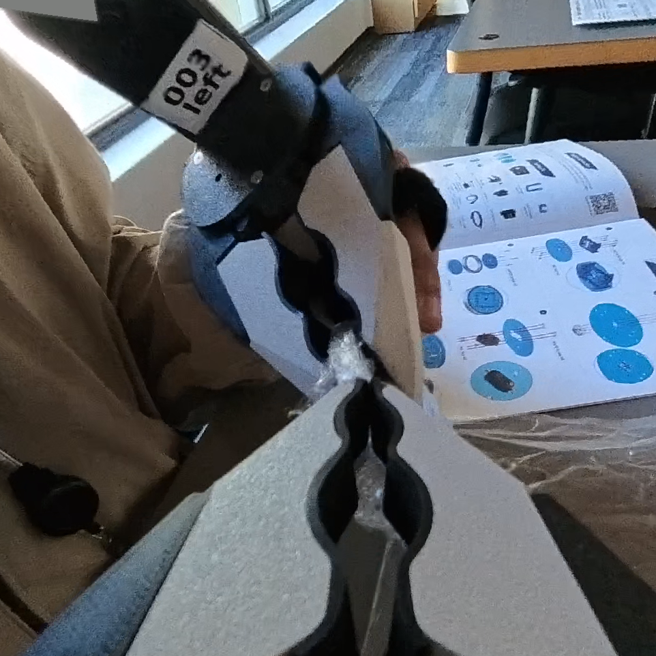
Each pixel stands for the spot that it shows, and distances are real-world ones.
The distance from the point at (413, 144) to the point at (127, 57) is 111.8 inches.
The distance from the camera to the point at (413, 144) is 114.6 inches.
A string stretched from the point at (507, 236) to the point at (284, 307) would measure 14.0 inches.
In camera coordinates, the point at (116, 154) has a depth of 95.1 inches.
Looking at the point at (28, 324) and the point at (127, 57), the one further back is the point at (28, 324).
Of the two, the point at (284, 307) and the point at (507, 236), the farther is the point at (507, 236).
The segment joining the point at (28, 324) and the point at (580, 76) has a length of 38.6 inches.
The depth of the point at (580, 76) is 38.8 inches.
